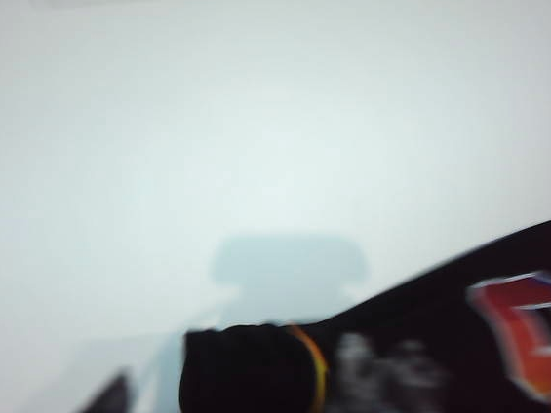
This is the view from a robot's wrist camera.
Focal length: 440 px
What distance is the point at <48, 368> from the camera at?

Approximately 22.3 centimetres

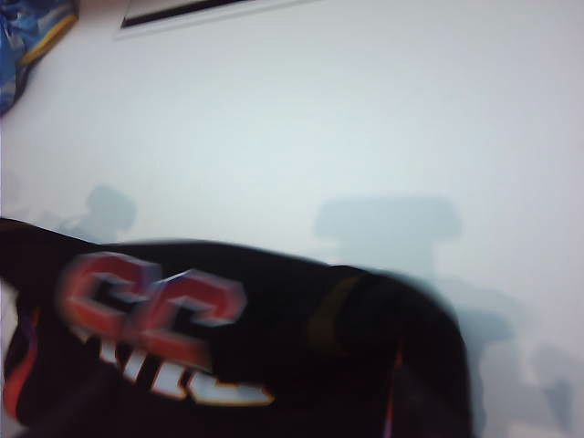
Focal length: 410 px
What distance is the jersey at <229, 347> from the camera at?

Approximately 25.6 centimetres

